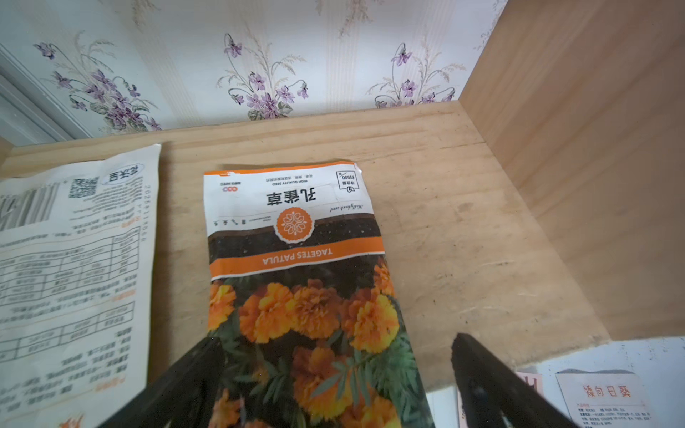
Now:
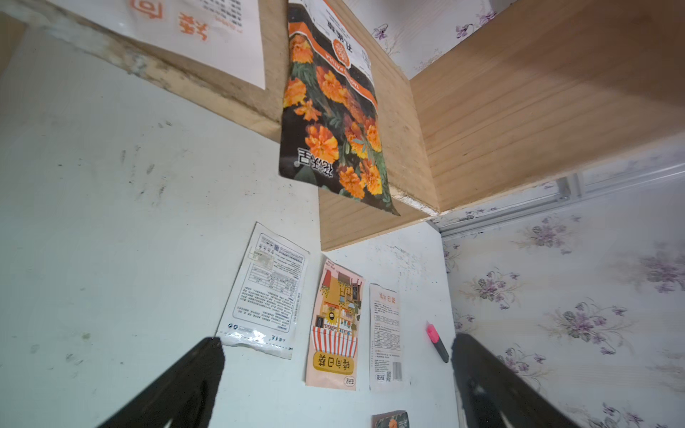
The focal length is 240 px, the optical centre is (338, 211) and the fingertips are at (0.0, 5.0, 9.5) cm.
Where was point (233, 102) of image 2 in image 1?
out of view
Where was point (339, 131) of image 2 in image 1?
[281, 402]
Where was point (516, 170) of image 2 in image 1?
out of view
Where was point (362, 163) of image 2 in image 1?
[341, 424]
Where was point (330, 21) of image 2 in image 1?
[273, 191]
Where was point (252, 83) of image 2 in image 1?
out of view
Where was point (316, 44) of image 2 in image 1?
[244, 263]
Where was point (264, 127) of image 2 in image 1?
out of view
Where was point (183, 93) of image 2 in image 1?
out of view
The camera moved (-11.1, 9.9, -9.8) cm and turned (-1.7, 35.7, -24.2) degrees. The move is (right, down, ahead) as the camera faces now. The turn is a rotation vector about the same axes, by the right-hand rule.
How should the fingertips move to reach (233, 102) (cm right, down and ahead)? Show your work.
Match in image 1: out of view, so can't triangulate
Estimated depth ~ 11.8 cm
Right of the camera ~ -5.2 cm
Down from the camera ~ -5.0 cm
From the fingertips = (right, down, depth) - fingertips = (-5.2, -5.0, 11.8) - (0.0, 5.0, 9.5) = (-5.2, -10.0, 2.3) cm
Between the fingers? no
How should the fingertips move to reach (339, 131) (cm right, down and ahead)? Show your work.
Match in image 1: (281, 402)
Lens distortion: small
With the camera's turn undone = (281, 402) rotated by (1.7, -35.7, 24.2) degrees = (-80, 405)
Disparity in x = -80 - 339 = -419 px
Pixels from centre = -80 - 338 = -418 px
Depth = (focal length * move right - pixels from centre * move ahead) / disparity = (240 * (-11.1) - (-418) * (-9.8)) / (-419) = (-2664 - 4096.4) / (-419) = -6760.4 / (-419) = 16.1 cm
Right of the camera ~ 0.1 cm
Down from the camera ~ -5.0 cm
From the fingertips = (right, down, depth) - fingertips = (0.1, -5.0, 16.1) - (0.0, 5.0, 9.5) = (0.1, -10.0, 6.6) cm
Between the fingers? no
